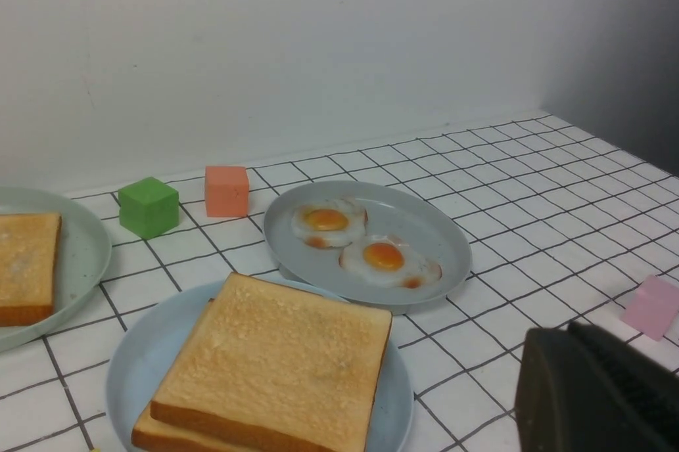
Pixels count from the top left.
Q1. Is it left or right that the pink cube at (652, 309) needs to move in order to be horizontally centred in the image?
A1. Left.

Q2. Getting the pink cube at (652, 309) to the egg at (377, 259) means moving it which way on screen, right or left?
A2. Left.

